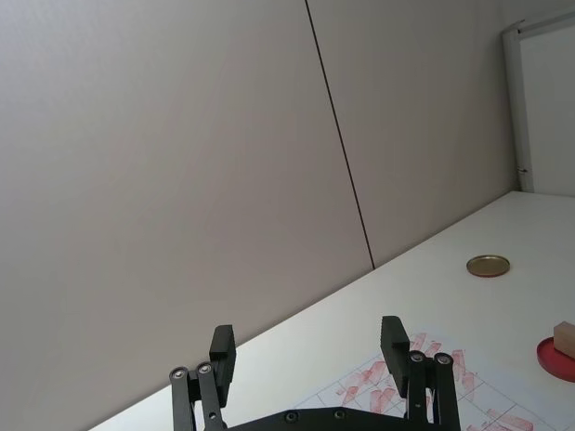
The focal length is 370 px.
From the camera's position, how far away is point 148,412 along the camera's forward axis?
1.684 ft

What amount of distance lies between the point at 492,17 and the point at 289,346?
31.06 inches

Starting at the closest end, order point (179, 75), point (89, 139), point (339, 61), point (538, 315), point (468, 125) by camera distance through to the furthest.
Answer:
1. point (538, 315)
2. point (89, 139)
3. point (179, 75)
4. point (339, 61)
5. point (468, 125)

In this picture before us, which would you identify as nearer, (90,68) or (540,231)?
(90,68)

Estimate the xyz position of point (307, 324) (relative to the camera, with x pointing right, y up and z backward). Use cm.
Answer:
(2.9, -15.3, -51.1)

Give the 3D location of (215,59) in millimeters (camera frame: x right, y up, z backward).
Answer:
(-107, 229, -537)

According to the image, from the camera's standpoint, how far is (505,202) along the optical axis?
0.727 metres

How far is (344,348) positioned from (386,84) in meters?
0.481

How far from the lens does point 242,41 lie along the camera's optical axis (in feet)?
1.807

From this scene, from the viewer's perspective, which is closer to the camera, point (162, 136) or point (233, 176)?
point (162, 136)

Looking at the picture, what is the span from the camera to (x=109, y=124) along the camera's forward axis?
1.601 ft

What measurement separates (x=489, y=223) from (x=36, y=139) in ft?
2.354

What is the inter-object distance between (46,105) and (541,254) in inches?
28.09

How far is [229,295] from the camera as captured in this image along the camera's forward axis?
606 millimetres

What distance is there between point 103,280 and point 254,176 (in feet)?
0.888

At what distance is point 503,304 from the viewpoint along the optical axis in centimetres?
46.7

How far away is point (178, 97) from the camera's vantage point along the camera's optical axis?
0.522 m

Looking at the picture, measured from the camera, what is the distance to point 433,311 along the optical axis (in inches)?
18.96

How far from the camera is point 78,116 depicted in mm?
471

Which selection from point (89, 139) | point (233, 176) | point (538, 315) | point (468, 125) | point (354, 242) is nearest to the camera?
point (538, 315)

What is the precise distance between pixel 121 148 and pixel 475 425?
0.520 m

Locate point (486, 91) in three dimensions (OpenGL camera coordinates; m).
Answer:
(0.436, 0.272, -0.798)

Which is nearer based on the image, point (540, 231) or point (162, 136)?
point (162, 136)
